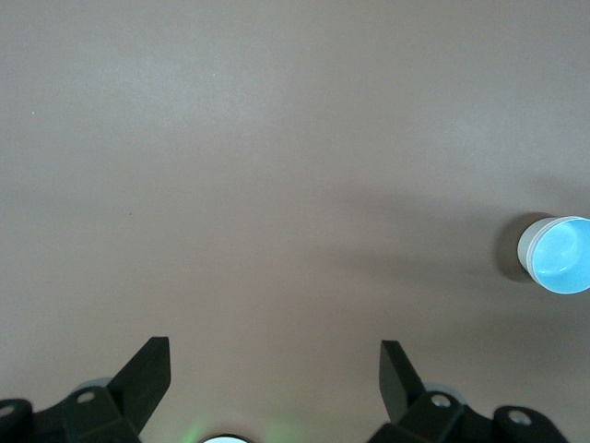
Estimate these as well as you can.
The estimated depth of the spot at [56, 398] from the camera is 647 mm.
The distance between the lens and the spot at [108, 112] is 544 mm.
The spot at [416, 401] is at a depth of 109 mm.
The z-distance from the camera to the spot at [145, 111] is 544 mm.
